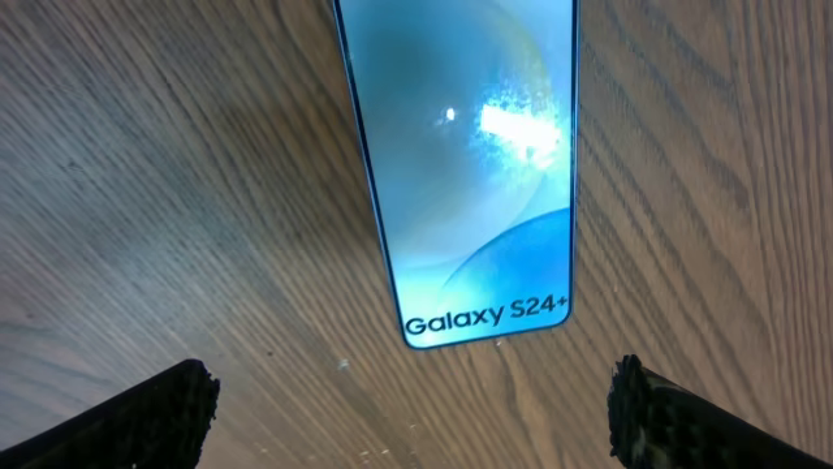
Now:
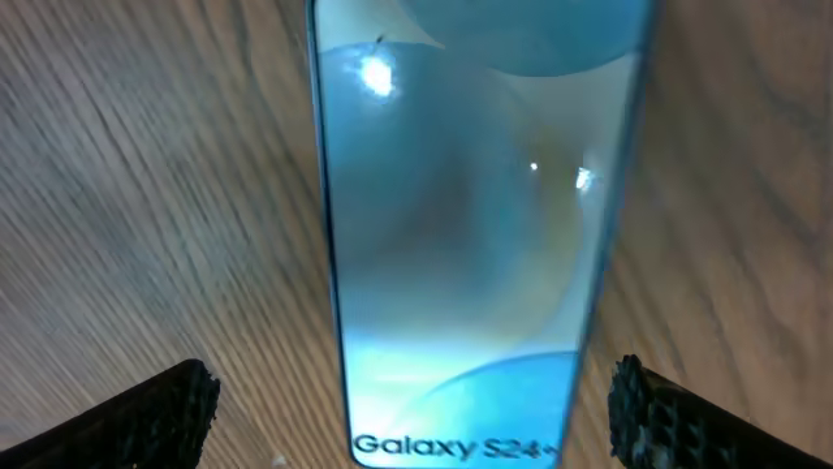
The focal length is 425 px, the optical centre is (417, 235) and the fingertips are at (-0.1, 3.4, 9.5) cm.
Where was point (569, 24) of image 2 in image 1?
out of view
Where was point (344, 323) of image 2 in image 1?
[383, 216]
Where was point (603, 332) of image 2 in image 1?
[586, 193]
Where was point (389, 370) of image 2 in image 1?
[424, 254]
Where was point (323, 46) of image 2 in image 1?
out of view
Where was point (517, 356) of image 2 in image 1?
[523, 222]
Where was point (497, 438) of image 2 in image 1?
[520, 298]
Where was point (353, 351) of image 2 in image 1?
[394, 241]
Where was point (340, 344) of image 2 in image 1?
[383, 238]
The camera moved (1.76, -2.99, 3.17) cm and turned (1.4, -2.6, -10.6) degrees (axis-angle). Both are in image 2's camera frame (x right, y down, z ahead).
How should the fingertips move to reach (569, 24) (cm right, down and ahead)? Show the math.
Same point in image 1: out of view, so can't triangulate
Estimated depth ≈ 9.0 cm
Right of the camera = (x − centre x) × depth ÷ focal length = (569 − 417) × 9.0 ÷ 425 = 3.2 cm
Down from the camera = (y − centre y) × depth ÷ focal length = (24 − 235) × 9.0 ÷ 425 = -4.5 cm
Offset = (right, down, depth) − fingertips = (3.2, -4.5, 9.0) − (-0.1, 3.4, 9.5) = (3.3, -7.9, -0.5) cm
Between the fingers? no
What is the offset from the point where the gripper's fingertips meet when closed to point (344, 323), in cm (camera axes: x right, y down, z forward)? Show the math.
Same point in image 1: (383, 216)
Lens distortion: small
Without the rotation = (383, 216) rotated by (-1.4, 2.6, 10.6) degrees = (405, 222)
Shift in y = 222 − 323 = -101 px
Pixels from centre = 222 − 235 = -13 px
Depth = (focal length × move down − pixels from centre × move ahead) ÷ shift = (425 × (-2.99) − (-13) × 3.17) ÷ (-101) = (-1270.75 − (-41.21)) ÷ (-101) = -1229.54 ÷ (-101) = 12.2 cm
Right of the camera = (x − centre x) × depth ÷ focal length = (344 − 417) × 12.2 ÷ 425 = -2.1 cm
Down from the camera = (y − centre y) × depth ÷ focal length = (323 − 235) × 12.2 ÷ 425 = 2.5 cm
Offset = (right, down, depth) − fingertips = (-2.1, 2.5, 12.2) − (-0.1, 3.4, 9.5) = (-2.0, -0.9, 2.7) cm
Between the fingers? no
